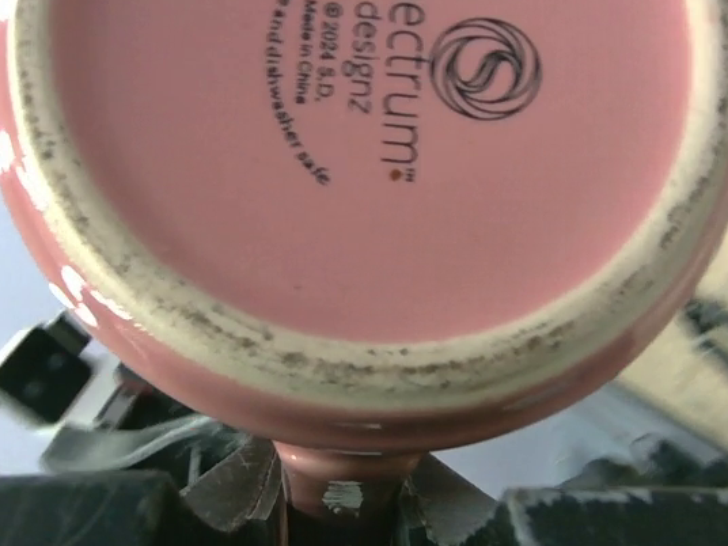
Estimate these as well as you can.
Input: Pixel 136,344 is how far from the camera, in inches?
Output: 2.5in.
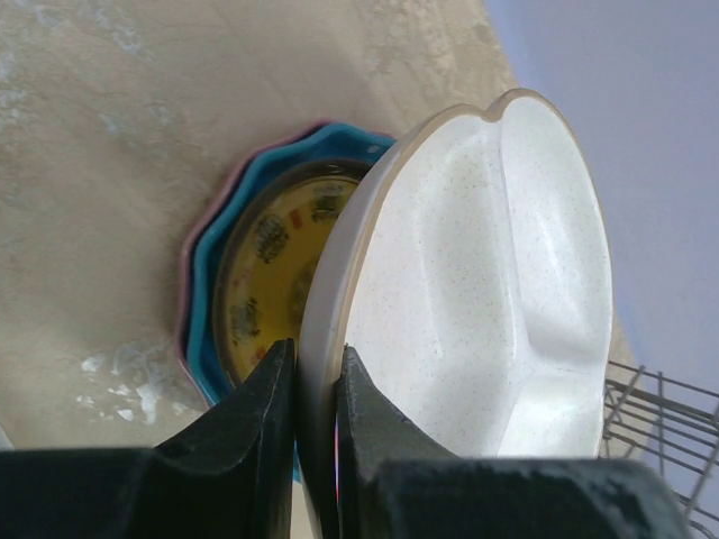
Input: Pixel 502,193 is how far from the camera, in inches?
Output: 6.8in.
